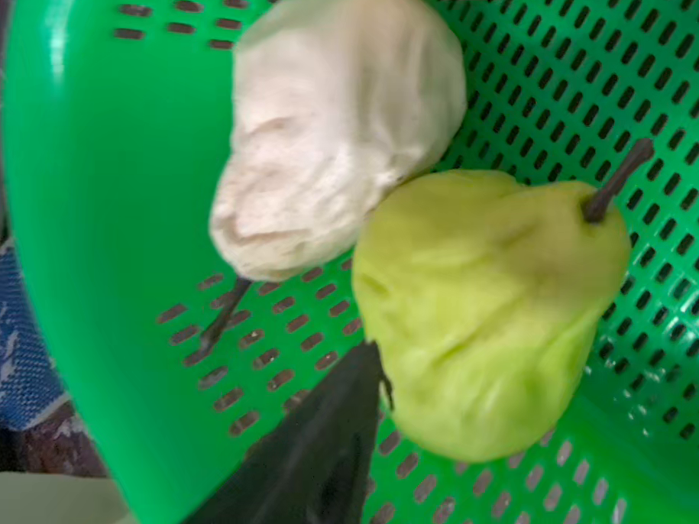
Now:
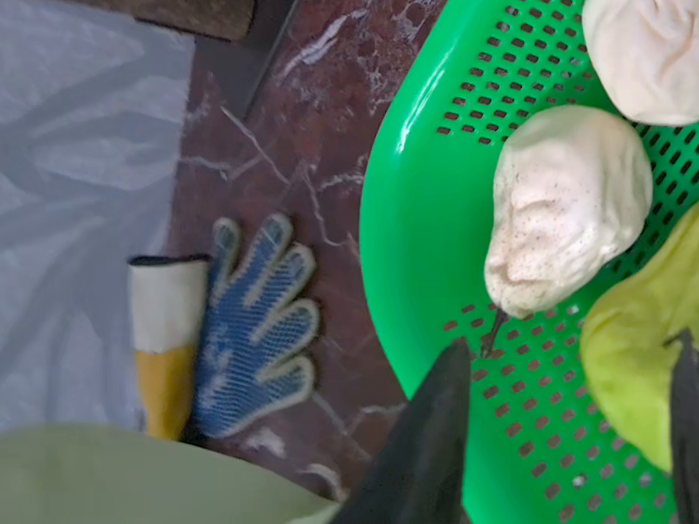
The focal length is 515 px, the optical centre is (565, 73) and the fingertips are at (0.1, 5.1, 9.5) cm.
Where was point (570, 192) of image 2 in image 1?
[308, 104]
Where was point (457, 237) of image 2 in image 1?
[191, 182]
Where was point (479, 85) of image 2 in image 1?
out of view
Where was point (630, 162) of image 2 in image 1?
[418, 53]
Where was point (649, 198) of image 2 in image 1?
[461, 99]
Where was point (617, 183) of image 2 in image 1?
[392, 84]
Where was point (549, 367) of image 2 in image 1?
[337, 339]
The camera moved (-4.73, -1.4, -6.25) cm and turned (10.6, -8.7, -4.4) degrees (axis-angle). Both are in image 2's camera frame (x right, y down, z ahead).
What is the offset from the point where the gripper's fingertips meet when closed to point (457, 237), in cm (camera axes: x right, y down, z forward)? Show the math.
Match in image 1: (191, 182)
Lens distortion: small
Corrected for the turn = (191, 182) rotated by (-10.6, 8.7, 4.4) degrees = (274, 246)
Disparity in x = 274 - 457 = -183 px
Pixels from centre = 274 - 565 = -291 px
Depth = (focal length * move right - pixels from centre * move ahead) / disparity = (515 * (-4.73) - (-291) * (-6.25)) / (-183) = (-2435.95 - 1818.75) / (-183) = -4254.7 / (-183) = 23.2 cm
Right of the camera: about -4.9 cm
Down from the camera: about 6.9 cm
Offset = (right, down, depth) - fingertips = (-4.9, 6.9, 23.2) - (0.1, 5.1, 9.5) = (-5.0, 1.8, 13.7) cm
Is that point where the fingertips would close? no
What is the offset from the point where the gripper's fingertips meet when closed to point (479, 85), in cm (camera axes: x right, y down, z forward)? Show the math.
Match in image 1: out of view, so can't triangulate
Depth by eye: about 22.7 cm
Right of the camera = (x - centre x) * depth / focal length = (479 - 565) * 22.7 / 515 = -3.8 cm
Down from the camera = (y - centre y) * depth / focal length = (85 - 73) * 22.7 / 515 = 0.5 cm
Offset = (right, down, depth) - fingertips = (-3.8, 0.5, 22.7) - (0.1, 5.1, 9.5) = (-3.9, -4.6, 13.2) cm
Is that point where the fingertips would close? no
